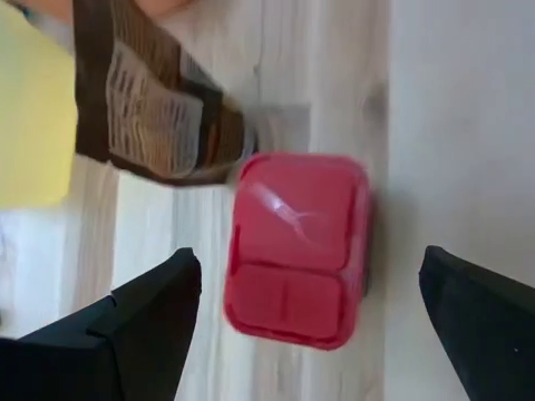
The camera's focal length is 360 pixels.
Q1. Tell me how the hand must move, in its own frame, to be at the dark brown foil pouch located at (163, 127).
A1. You'd move 6.1 cm to the left, 3.3 cm up and 6.5 cm forward.

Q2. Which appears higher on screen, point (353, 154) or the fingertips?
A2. Point (353, 154) is higher in the photo.

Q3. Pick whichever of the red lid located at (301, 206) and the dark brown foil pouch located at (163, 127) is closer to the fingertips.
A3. The red lid, it's closer.

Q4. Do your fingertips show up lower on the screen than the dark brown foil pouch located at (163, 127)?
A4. Yes.

